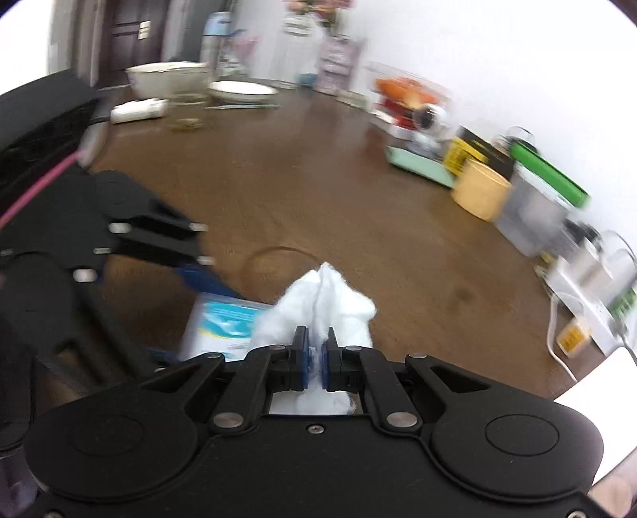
i need the depth for pixel (x=335, y=462)
Answer: Depth: 45 millimetres.
What's the camera depth reading for the white cloth @ (x=323, y=307)?
Answer: Roughly 156 millimetres.
Please tell me the depth of pixel (x=506, y=248) as seen from the camera.
Answer: Depth: 402 millimetres.
Given 1000 millimetres, is pixel (x=476, y=221) nearer the camera than that? (Y/N)
Answer: Y
what is distance of pixel (x=317, y=292) to the camera
Answer: 164 millimetres, roughly.
Need to know the nearer one: pixel (x=205, y=312) or pixel (x=254, y=258).
Answer: It looks like pixel (x=205, y=312) is nearer.
Camera-to-pixel (x=461, y=91) range?
Answer: About 591 millimetres from the camera.
